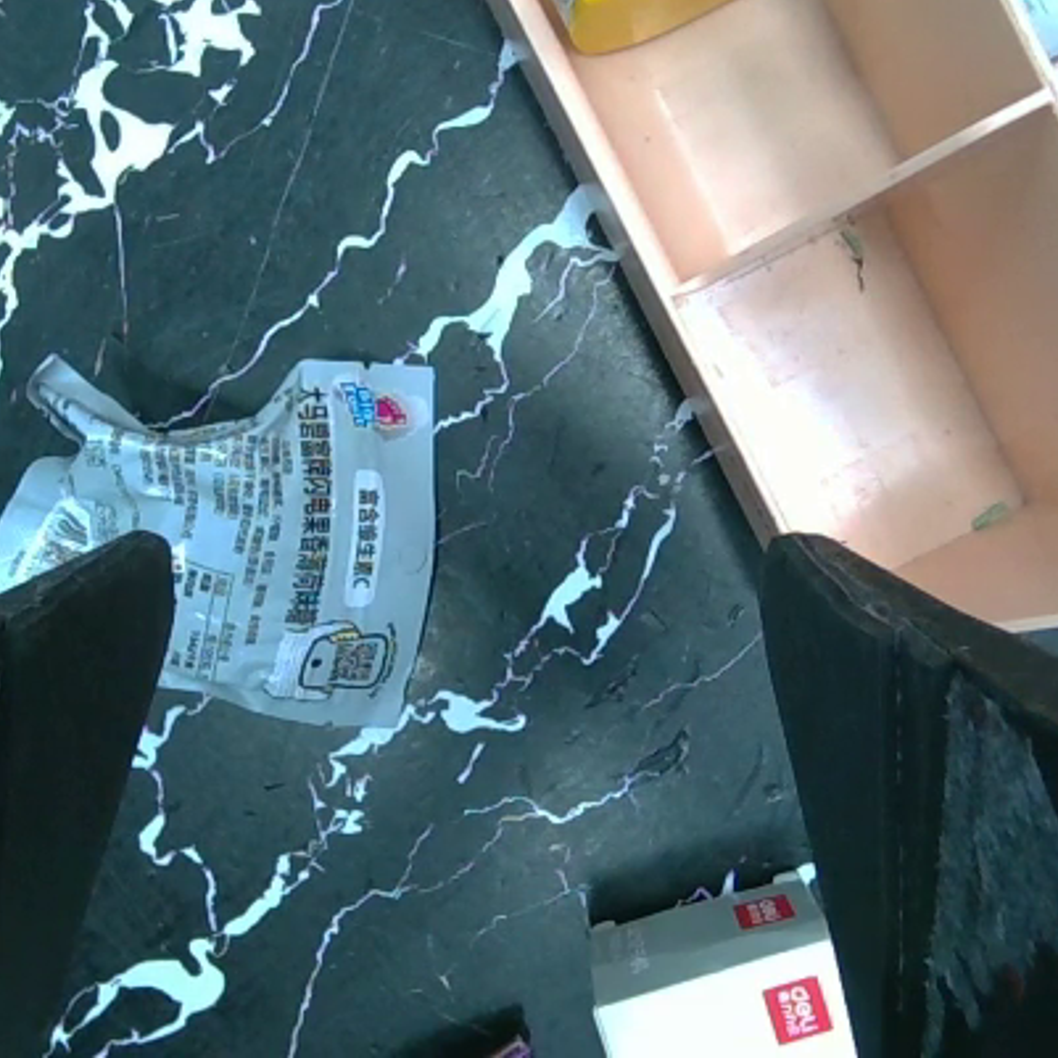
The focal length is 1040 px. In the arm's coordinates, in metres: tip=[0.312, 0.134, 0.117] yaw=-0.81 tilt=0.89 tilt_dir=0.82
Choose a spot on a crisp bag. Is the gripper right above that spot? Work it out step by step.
Crisp bag: pixel (291, 510)
Spot straight below the gripper: (506, 507)
Error right in the image ≈ -0.044 m
Error up in the image ≈ 0.000 m
Image right, in the arm's axes = (cos(yaw), sin(yaw)) = (cos(-0.81), sin(-0.81)) = (0.689, -0.724)
Image up, in the arm's axes = (-sin(yaw), cos(yaw)) = (0.724, 0.689)
Move = error right × image right + error up × image up = -0.044 × (0.689, -0.724) + 0.000 × (0.724, 0.689) = (-0.030, 0.032) m
Target = tip + move = (0.312, 0.134) + (-0.030, 0.032) = (0.282, 0.166) m
Distance to move = √((-0.030)² + 0.032²) = 0.044 m
Lined up (within 0.02 m)? 0.044 ≥ 0.02, so no
